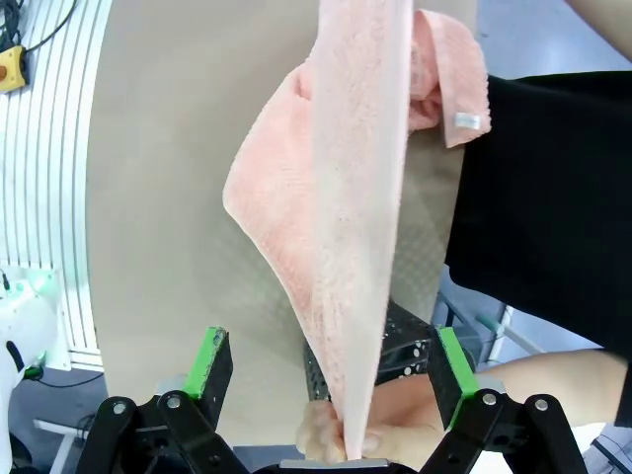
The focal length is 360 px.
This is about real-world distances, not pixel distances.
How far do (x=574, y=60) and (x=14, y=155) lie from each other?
262.2 centimetres

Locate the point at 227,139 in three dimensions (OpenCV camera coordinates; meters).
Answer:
(-0.127, -0.148, 0.481)

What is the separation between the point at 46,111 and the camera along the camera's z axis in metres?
0.509

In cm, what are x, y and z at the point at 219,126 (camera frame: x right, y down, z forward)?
(-13.8, -16.5, 47.4)

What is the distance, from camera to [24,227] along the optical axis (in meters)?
0.551

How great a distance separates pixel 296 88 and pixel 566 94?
39.0cm

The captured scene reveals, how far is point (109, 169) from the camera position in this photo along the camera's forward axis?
44.9 cm

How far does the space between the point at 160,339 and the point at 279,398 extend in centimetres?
24.4

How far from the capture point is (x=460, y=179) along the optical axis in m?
0.585

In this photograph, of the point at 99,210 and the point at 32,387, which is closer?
the point at 99,210

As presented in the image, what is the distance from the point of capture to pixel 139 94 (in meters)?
0.432

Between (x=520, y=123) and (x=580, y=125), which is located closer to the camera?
(x=580, y=125)

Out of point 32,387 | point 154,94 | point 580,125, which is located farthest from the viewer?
point 32,387

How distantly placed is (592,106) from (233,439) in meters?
0.829

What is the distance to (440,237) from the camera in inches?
23.88

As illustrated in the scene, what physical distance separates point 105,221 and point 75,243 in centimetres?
20.3

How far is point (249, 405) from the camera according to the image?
0.610 metres

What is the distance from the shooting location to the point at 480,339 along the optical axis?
1326 mm

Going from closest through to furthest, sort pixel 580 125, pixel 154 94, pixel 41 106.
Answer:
pixel 580 125 < pixel 154 94 < pixel 41 106

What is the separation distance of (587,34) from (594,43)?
102mm

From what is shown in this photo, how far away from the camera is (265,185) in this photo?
45.8 cm

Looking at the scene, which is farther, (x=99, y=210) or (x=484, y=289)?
(x=484, y=289)

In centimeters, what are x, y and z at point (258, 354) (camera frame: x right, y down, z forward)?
(-10.1, 18.7, 58.4)
